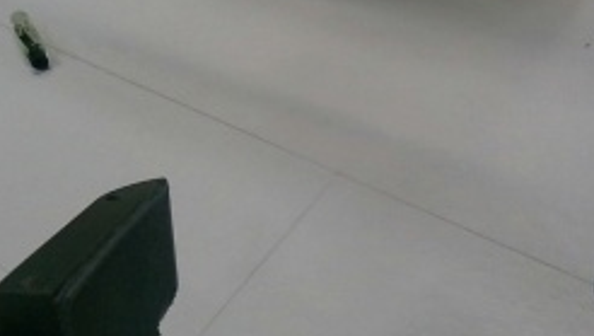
Operator: From where this photo was taken, how far away is the point at [249, 274]? (in centimetres) Format: JSON
Robot: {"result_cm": 17.5}
Operator: Which is more close to camera, the point at [220, 30] or the point at [220, 303]? Format: JSON
Robot: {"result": "point at [220, 303]"}
Operator: How distant is the point at [220, 30] from the point at [327, 322]? (in centimetres) Format: JSON
Robot: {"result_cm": 17.0}
Operator: What's the range from the camera to the point at [95, 25]? (in centimetres) Format: JSON
Robot: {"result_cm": 29.5}
